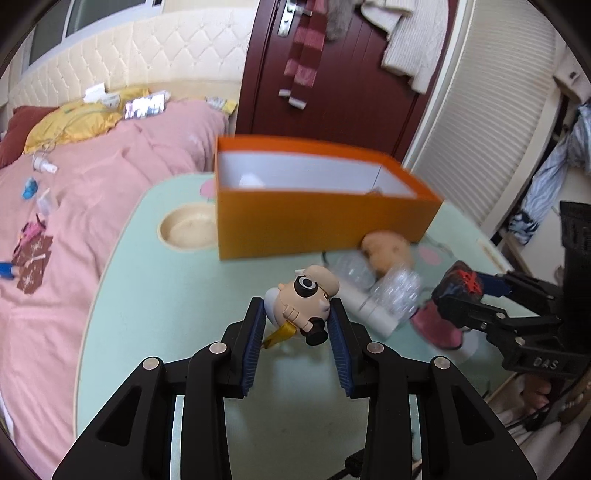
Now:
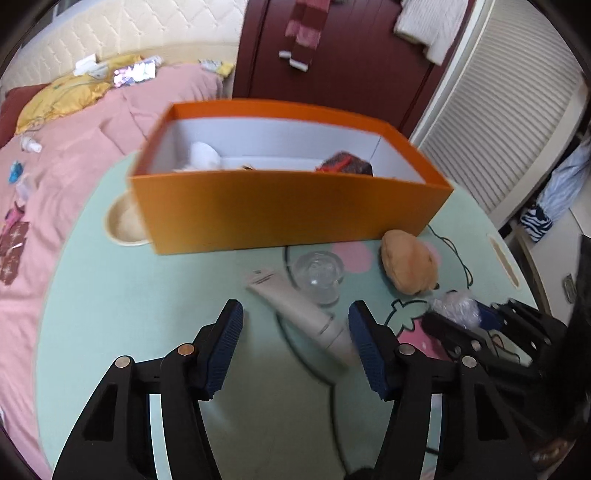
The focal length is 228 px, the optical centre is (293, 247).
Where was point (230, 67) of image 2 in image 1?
[233, 105]
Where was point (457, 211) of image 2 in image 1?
[450, 223]
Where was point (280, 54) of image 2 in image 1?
[280, 92]
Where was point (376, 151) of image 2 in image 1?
[378, 177]
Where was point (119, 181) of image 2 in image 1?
[163, 202]
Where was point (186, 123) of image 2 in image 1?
[229, 155]
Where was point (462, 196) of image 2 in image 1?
[453, 210]
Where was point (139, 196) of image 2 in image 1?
[222, 205]
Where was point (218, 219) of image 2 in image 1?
[279, 228]
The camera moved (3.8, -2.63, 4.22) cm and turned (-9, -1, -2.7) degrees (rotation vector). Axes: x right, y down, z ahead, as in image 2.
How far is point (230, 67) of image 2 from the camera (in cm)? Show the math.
Same point in image 1: (233, 105)
Lens distortion: too large to triangulate
Estimated depth: about 60.8 cm
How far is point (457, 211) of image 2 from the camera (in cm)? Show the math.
Same point in image 1: (450, 223)
Lens distortion: too large to triangulate
Estimated depth: about 27.9 cm
